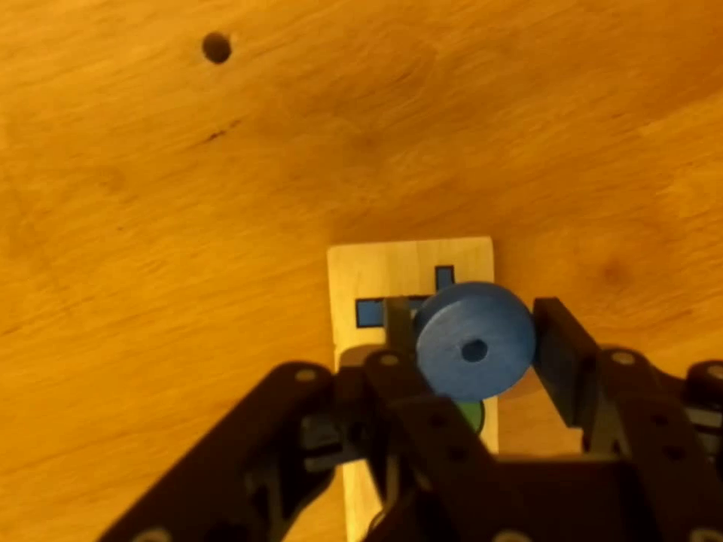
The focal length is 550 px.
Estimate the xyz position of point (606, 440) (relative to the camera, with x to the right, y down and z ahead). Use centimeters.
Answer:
(5.2, 3.6, 11.6)

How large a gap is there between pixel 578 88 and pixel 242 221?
0.118 meters

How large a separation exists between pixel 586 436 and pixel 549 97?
4.17 inches

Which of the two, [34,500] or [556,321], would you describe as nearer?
[556,321]

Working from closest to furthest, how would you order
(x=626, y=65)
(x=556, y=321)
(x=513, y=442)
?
(x=556, y=321), (x=626, y=65), (x=513, y=442)

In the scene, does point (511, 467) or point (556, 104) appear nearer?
point (511, 467)

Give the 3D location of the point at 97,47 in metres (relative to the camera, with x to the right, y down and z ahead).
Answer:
(-0.084, -0.071, 0.179)

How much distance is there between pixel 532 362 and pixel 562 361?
21 mm

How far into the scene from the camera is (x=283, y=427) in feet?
0.331

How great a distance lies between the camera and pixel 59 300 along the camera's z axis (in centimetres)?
19.2

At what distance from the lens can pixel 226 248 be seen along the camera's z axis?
18.8cm

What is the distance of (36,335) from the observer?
195 millimetres

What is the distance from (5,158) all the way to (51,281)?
0.042 m

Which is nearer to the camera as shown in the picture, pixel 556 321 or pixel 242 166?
pixel 556 321

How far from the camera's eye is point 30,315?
0.194 m

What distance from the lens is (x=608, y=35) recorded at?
0.173 meters

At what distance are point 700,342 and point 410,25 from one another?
0.145 meters

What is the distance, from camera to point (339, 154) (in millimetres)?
182

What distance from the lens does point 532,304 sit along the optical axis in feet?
0.614

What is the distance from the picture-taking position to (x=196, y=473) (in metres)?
0.089

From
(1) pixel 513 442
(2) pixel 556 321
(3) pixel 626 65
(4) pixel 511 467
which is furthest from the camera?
(1) pixel 513 442

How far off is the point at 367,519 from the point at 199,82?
6.35 inches

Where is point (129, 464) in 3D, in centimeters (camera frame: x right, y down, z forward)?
(-8.3, 7.0, 20.1)
